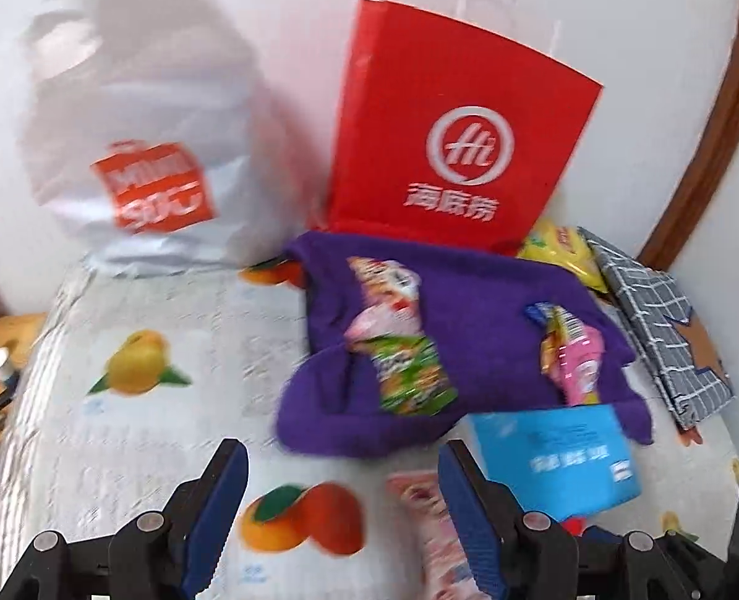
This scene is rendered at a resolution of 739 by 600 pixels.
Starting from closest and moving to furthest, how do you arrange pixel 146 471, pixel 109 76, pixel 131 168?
pixel 109 76 < pixel 146 471 < pixel 131 168

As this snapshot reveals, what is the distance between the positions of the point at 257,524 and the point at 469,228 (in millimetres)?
346

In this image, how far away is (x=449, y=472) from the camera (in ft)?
0.333

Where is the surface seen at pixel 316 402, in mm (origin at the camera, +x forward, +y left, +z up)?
(238, 34, -66)

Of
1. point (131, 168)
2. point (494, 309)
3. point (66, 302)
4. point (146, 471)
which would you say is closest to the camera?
point (146, 471)

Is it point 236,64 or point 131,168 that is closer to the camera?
point 236,64

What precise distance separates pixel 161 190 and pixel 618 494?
0.428 metres

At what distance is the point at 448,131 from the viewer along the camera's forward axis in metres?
0.322

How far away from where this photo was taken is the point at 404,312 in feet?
0.982

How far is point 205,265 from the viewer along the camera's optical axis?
346 mm

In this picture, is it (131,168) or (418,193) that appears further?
(418,193)

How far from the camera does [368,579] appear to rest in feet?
0.625

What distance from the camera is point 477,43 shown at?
0.259 m

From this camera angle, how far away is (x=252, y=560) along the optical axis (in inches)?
7.22

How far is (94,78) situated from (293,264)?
0.880 feet

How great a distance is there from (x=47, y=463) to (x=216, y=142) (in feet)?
0.881

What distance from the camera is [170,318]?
11.84 inches

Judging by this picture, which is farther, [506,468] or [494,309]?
[494,309]

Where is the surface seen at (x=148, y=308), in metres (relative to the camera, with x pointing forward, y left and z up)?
(0.303, 0.200, -0.002)

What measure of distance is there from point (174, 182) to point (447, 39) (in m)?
0.251

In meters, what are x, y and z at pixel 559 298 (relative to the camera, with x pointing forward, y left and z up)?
(0.424, -0.232, 0.007)

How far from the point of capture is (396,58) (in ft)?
0.874

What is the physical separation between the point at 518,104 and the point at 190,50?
275mm
